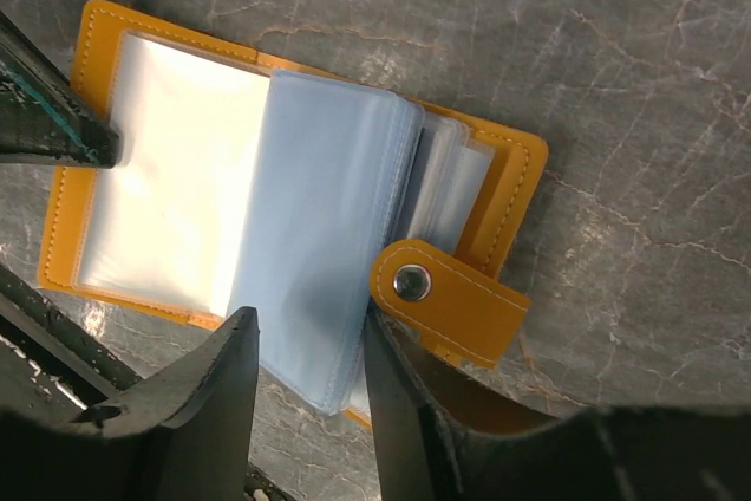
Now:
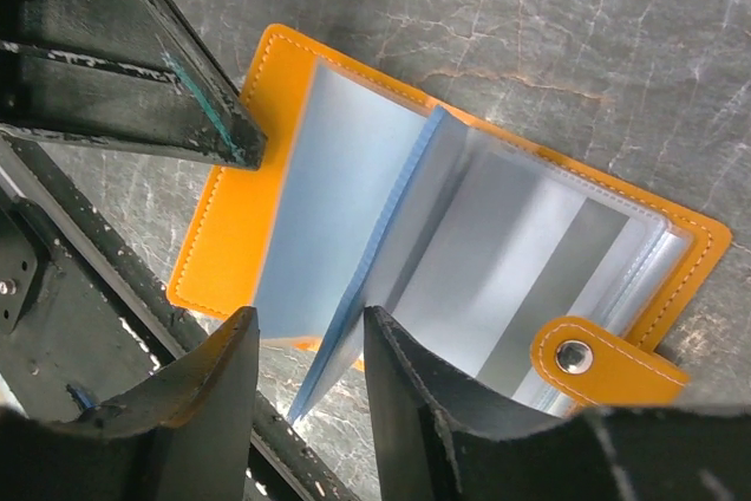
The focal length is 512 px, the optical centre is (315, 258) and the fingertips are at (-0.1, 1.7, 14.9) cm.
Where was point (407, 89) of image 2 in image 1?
[245, 51]
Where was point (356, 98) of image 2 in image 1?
[194, 69]
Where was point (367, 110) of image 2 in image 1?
[209, 80]
